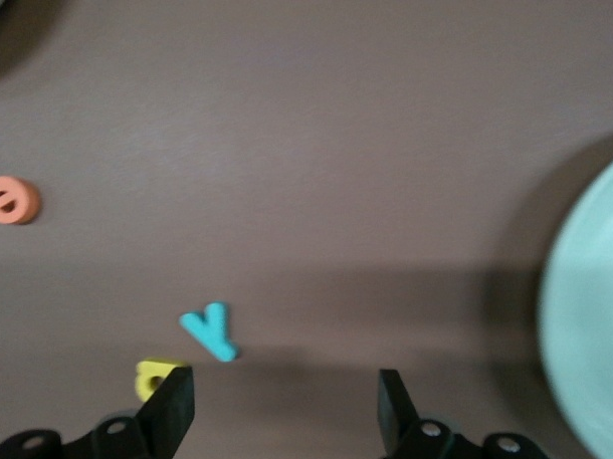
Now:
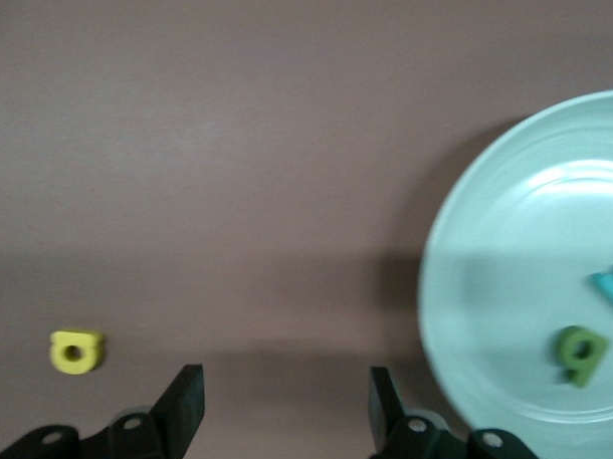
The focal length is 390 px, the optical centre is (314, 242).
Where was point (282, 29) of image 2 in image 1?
[386, 38]
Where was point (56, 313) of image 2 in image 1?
[142, 329]
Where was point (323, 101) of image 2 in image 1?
[426, 112]
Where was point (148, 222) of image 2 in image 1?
[241, 236]
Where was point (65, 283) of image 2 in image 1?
[153, 298]
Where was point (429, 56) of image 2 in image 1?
[539, 65]
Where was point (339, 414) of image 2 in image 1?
hidden
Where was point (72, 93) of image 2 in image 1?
[168, 104]
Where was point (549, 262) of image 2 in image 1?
out of view
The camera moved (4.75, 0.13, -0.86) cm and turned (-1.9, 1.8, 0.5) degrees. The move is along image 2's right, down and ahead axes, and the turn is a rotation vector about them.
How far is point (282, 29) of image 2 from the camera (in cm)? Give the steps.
Same point in image 1: (386, 38)
Lens distortion: small
Without the rotation = (386, 38) rotated by (1.9, -1.8, -0.5) degrees = (373, 22)
Disparity in x = 373 − 282 = 91 px
Pixels from centre = 373 − 314 = 59 px
Depth = (focal length × move right − pixels from centre × move ahead) / disparity = (390 × 4.75 − 59 × (-0.86)) / 91 = (1852.5 − (-50.74)) / 91 = 1903.24 / 91 = 20.9 cm
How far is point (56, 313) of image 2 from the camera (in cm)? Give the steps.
Same point in image 1: (142, 329)
Lens distortion: small
Without the rotation = (142, 329) rotated by (1.9, -1.8, -0.5) degrees = (129, 318)
Disparity in x = 129 − 56 = 73 px
Pixels from centre = 129 − 314 = -185 px
Depth = (focal length × move right − pixels from centre × move ahead) / disparity = (390 × 4.75 − (-185) × (-0.86)) / 73 = (1852.5 − 159.1) / 73 = 1693.4 / 73 = 23.2 cm
